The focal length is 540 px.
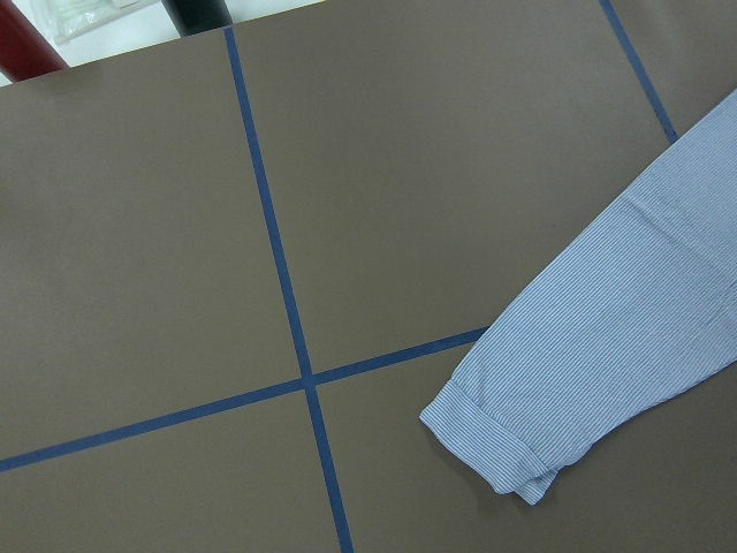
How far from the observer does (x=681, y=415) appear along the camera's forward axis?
0.452 metres

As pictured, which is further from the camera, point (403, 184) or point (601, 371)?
point (403, 184)

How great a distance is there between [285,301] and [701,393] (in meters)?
0.372

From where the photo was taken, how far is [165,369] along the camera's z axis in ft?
1.591

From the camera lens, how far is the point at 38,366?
1.612 ft

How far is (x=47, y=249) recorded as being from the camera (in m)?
0.525

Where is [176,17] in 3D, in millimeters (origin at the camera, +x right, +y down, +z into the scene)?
(-242, -329, 672)

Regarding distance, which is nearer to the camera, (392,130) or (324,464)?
(324,464)

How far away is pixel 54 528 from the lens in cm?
45.2

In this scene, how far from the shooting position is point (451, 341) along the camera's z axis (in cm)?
48.0

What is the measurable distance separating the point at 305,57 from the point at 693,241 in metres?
0.426

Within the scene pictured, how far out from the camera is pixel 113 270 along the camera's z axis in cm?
51.5

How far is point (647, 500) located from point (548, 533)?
8.6cm

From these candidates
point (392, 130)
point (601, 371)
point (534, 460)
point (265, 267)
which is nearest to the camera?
point (534, 460)

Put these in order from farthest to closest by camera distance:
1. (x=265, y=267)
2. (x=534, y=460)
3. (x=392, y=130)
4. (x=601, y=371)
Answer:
(x=392, y=130), (x=265, y=267), (x=601, y=371), (x=534, y=460)

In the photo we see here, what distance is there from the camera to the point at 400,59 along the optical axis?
56.5 centimetres

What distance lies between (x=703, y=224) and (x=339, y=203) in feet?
1.116

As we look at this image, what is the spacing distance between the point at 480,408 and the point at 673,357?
0.174 meters

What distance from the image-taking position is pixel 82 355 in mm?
492

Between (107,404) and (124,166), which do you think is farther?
(124,166)

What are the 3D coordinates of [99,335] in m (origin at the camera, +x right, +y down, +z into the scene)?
(-0.250, 0.052, 0.497)

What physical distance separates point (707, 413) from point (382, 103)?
1.355 ft

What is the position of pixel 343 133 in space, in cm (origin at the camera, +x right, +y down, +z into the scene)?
(-2.6, -14.9, 54.4)
